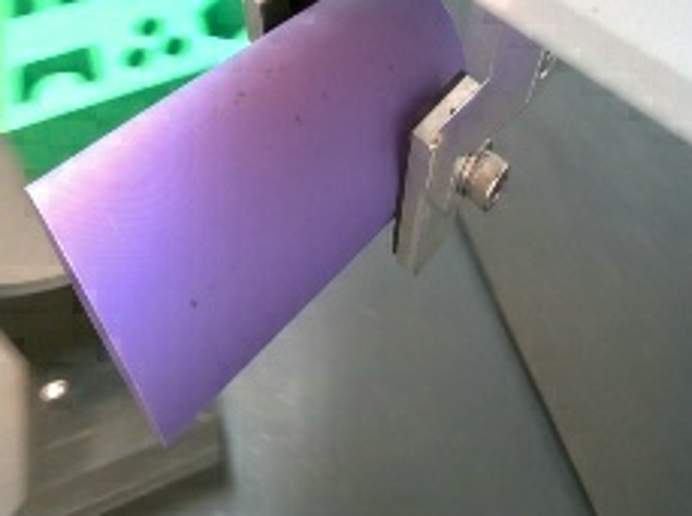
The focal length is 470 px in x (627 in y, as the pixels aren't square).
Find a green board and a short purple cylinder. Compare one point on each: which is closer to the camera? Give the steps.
Green board: pixel (98, 13), depth ≈ 40.5 cm
Short purple cylinder: pixel (194, 230), depth ≈ 9.3 cm
Compare the depths: 9.3 < 40.5
Closer to the camera: short purple cylinder
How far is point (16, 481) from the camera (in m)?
0.29
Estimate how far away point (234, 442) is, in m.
0.30
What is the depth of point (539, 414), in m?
0.31
